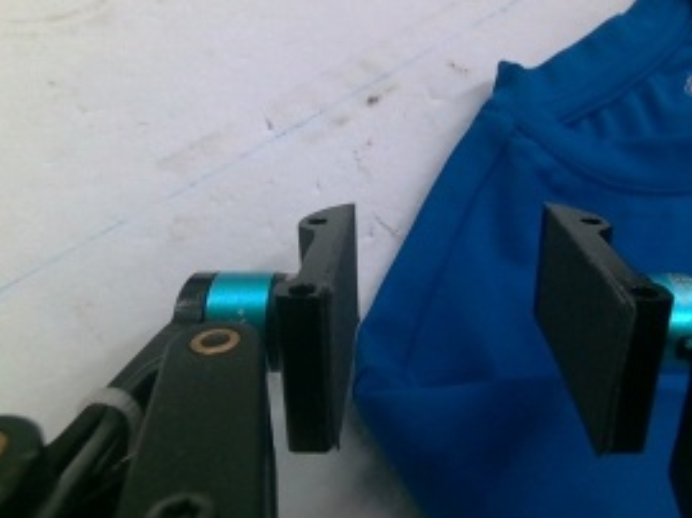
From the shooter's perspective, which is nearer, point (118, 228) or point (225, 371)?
point (225, 371)

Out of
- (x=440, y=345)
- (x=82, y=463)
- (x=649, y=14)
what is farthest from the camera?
(x=649, y=14)

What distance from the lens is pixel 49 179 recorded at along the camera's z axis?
12.6 cm

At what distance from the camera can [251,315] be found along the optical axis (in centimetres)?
8.1

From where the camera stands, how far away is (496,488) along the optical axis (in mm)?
96

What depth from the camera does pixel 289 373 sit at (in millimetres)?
77

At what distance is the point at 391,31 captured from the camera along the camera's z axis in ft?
0.552

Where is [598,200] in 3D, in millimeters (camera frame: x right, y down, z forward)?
(68, -16, 143)

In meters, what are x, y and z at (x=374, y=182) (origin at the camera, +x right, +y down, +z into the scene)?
(0.007, -0.019, 0.139)

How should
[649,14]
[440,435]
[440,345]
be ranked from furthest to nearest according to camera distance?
[649,14] → [440,345] → [440,435]

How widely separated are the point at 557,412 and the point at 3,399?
3.77 inches

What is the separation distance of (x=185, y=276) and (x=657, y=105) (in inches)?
5.87

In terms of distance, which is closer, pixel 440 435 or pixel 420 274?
pixel 440 435

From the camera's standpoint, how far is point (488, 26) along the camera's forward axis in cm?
17.7

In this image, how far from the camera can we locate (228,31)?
0.513ft

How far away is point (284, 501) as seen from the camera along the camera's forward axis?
0.101 m

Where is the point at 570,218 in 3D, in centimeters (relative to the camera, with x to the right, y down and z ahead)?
(4.0, -0.7, 9.5)

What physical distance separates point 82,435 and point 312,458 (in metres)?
0.051

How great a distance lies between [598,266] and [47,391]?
9.7cm

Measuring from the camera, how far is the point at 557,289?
0.093 metres

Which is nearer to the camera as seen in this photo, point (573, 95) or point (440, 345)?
point (440, 345)

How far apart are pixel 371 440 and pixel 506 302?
0.043 m

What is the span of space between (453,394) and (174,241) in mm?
67
